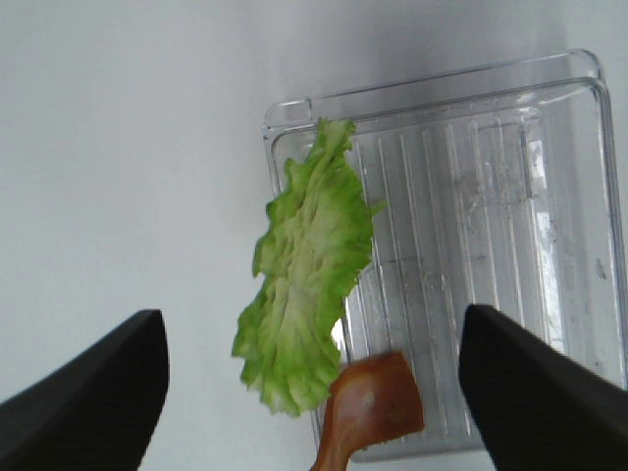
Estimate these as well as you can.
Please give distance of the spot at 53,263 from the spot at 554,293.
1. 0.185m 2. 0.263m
2. 0.263m
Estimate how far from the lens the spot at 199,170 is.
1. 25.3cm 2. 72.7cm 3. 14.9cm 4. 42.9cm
1. 25.3cm
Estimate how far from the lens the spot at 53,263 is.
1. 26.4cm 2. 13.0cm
1. 26.4cm
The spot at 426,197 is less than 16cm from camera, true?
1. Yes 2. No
2. No
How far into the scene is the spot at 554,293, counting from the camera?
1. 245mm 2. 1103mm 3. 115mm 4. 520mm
1. 245mm
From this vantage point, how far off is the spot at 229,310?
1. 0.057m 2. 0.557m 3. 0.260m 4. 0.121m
3. 0.260m
